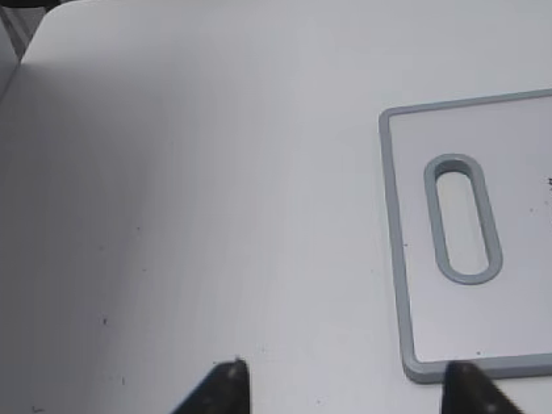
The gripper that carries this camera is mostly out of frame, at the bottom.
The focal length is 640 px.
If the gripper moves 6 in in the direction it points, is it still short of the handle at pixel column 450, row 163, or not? Yes
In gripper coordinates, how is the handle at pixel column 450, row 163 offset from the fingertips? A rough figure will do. 8 cm right, 4 cm down and 33 cm forward
